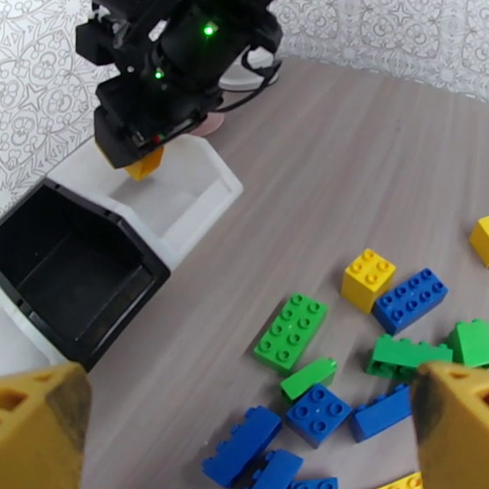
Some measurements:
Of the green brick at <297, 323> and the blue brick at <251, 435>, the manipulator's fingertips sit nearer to the blue brick.
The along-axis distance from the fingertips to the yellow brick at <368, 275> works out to sixteen centimetres.
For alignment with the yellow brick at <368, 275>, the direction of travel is right.
